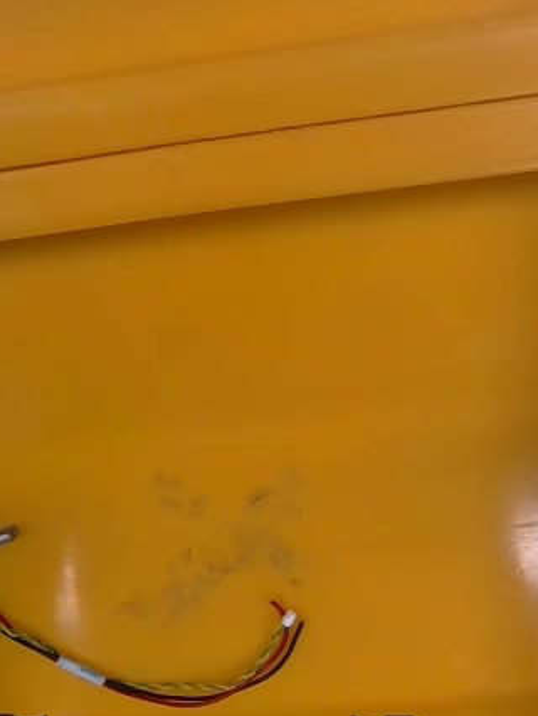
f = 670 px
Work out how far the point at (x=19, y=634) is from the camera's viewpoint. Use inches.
It's 10.5 inches away.
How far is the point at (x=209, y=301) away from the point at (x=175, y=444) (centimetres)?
The distance is about 5.5 centimetres.
